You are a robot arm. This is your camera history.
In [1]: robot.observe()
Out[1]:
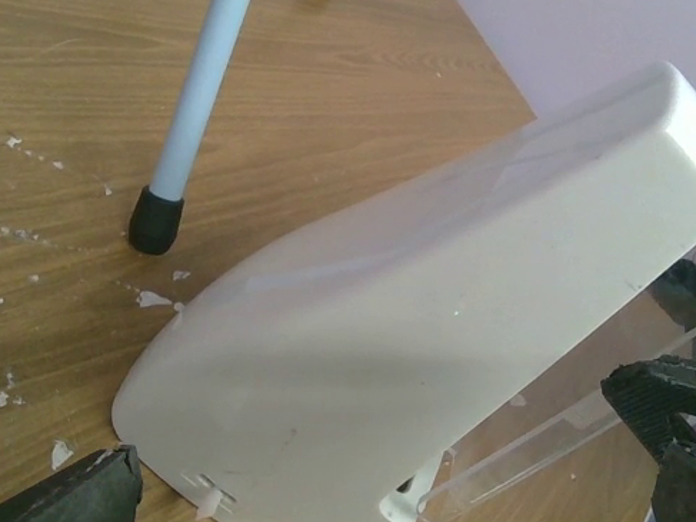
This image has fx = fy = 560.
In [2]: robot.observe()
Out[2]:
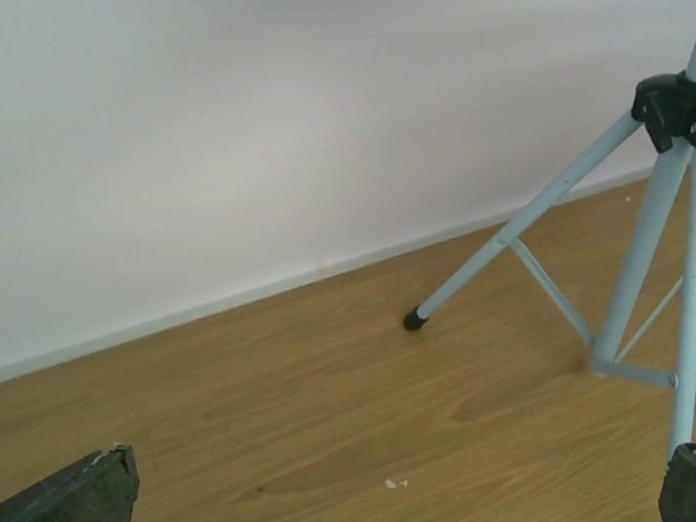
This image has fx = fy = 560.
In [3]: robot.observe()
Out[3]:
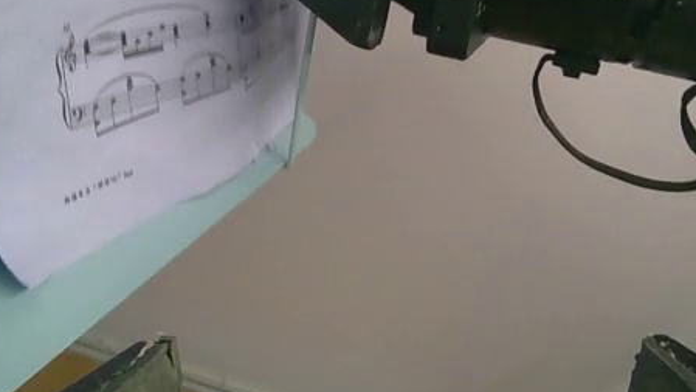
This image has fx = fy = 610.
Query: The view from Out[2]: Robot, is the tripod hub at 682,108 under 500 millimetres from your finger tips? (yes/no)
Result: yes
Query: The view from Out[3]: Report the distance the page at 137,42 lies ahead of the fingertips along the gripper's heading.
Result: around 116 millimetres
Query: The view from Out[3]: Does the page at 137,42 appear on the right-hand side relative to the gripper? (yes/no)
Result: no
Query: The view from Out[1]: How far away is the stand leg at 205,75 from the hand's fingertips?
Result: around 178 millimetres
